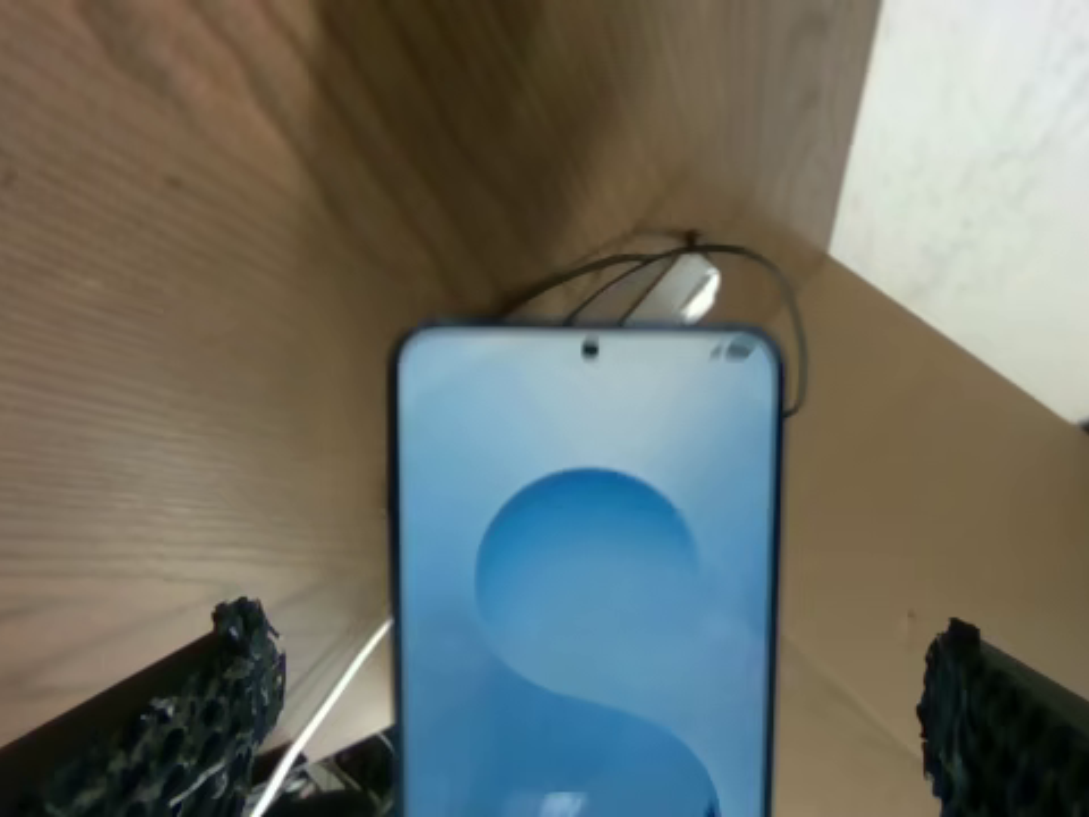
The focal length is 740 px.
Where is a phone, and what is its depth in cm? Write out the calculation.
Position in the image: (586, 439)
Edge pixels: (395, 571), (777, 571)
Apparent size = 777 − 395 = 382 px
Real size ≈ 7.3 cm
Distance from the camera = focal length × real size / apparent size = 740 × 7.3 / 382 = 14.1 cm
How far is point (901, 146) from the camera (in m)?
0.669
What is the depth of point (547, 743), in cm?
14.5
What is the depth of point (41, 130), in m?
0.165
